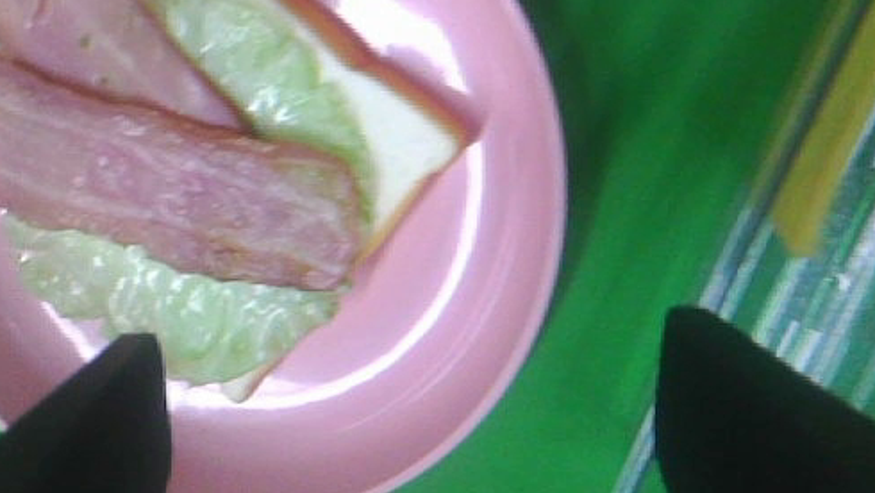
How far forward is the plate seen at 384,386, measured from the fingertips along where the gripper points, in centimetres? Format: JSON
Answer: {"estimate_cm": 13.2}
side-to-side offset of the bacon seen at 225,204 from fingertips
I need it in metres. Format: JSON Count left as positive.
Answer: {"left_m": 0.045}
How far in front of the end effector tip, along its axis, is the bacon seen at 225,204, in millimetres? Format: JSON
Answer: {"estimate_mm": 128}
